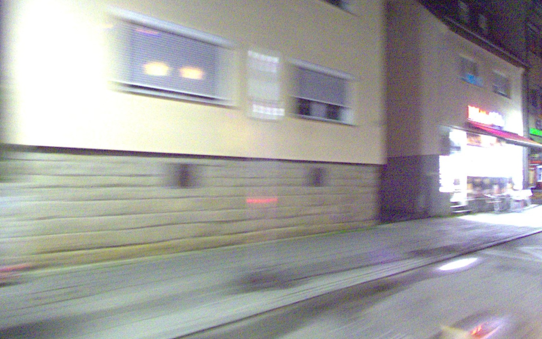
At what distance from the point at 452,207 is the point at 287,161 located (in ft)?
26.3

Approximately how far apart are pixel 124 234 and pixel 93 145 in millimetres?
1496

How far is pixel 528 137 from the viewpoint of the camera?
15878 mm

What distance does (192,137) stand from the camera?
23.4ft

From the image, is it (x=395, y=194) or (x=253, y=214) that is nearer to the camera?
(x=253, y=214)

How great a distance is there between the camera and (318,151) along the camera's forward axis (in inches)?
360

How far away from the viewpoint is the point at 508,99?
1676 centimetres

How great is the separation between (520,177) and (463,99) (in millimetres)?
6447

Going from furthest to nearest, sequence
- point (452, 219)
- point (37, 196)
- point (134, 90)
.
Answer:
point (452, 219) > point (134, 90) > point (37, 196)

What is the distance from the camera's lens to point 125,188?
21.2 ft

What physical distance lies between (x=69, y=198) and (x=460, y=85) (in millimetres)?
13544

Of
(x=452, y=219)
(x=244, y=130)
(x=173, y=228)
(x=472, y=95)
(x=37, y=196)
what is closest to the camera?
(x=37, y=196)

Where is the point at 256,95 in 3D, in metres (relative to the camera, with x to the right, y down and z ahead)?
(-0.30, -1.52, 8.06)

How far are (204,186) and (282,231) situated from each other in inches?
86.4

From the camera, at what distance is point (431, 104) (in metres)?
13.3

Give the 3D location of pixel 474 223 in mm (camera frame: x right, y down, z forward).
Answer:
(6044, 1541, 10714)

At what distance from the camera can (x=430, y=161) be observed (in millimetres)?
13323

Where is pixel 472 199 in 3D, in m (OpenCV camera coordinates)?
(8.06, 1.17, 14.37)

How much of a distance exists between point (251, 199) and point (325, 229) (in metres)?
2.37

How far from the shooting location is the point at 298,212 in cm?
873

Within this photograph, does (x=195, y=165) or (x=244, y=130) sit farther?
(x=244, y=130)

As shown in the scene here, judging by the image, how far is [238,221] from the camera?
300 inches

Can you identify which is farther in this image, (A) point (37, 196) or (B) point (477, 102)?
(B) point (477, 102)
